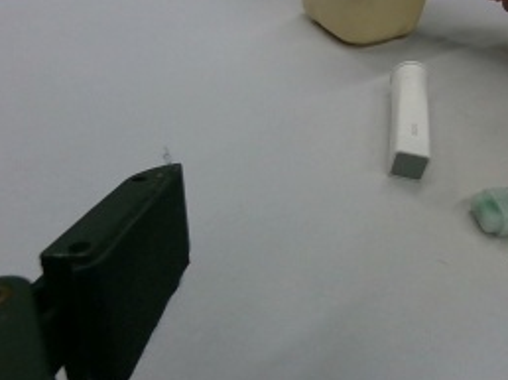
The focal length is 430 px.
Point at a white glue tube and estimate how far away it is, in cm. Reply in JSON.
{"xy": [410, 105], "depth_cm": 25.4}
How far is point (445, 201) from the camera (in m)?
0.23
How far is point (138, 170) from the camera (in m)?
0.21
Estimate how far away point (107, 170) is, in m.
0.21
